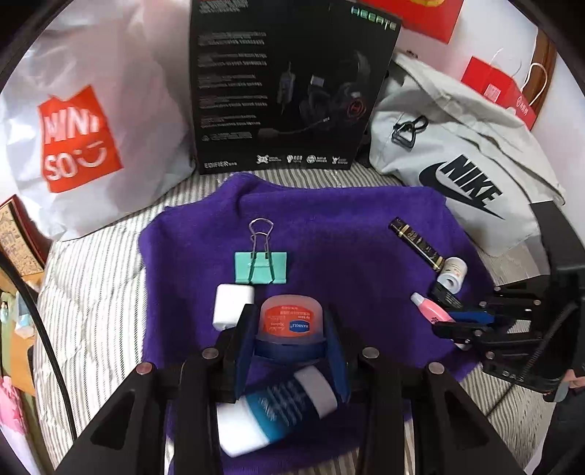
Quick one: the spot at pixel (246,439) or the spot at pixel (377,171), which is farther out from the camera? the spot at pixel (377,171)
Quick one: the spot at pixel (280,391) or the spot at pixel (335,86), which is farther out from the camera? the spot at pixel (335,86)
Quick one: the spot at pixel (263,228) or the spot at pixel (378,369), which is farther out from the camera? the spot at pixel (263,228)
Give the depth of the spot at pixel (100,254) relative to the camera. 7.1 inches
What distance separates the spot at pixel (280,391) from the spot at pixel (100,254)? 8.8 inches
